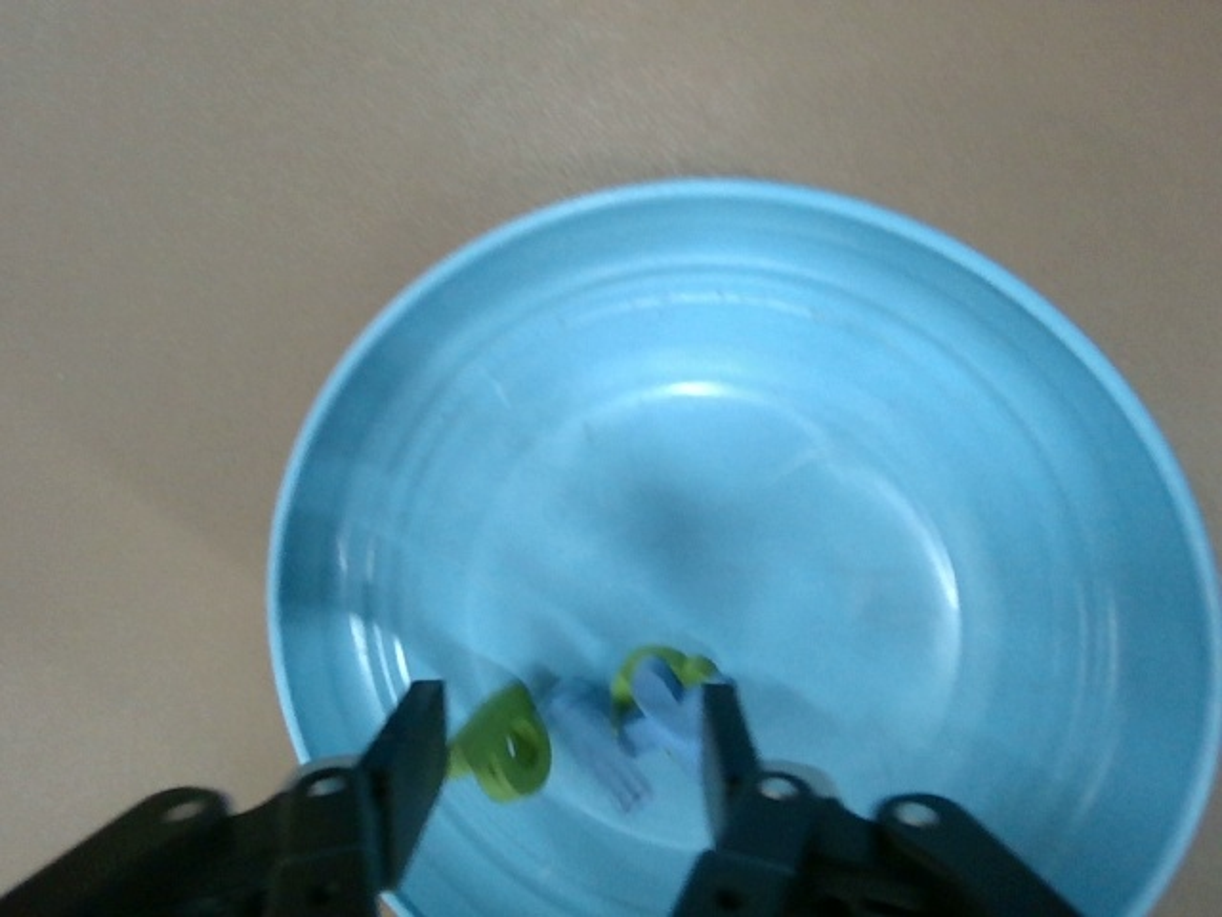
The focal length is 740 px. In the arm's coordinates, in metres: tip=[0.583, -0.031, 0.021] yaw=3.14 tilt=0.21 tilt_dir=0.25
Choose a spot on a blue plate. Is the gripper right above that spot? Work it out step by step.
Blue plate: pixel (764, 423)
Going straight down, the gripper lands at: (588, 712)
Gap right in the picture ≈ 0.042 m
Gap up in the picture ≈ 0.070 m
Picture right, in the arm's axes = (cos(yaw), sin(yaw)) = (cos(3.14), sin(3.14)) = (-1.000, 0.002)
Picture up, in the arm's axes = (-sin(yaw), cos(yaw)) = (-0.002, -1.000)
Move = gap right × picture right + gap up × picture up = 0.042 × (-1.000, 0.002) + 0.070 × (-0.002, -1.000) = (-0.042, -0.070) m
Goal = tip + move = (0.583, -0.031) + (-0.042, -0.070) = (0.541, -0.101) m
Distance to move = √((-0.042)² + (-0.070)²) = 0.082 m
Lined up (within 0.02 m)? 0.082 ≥ 0.02, so no
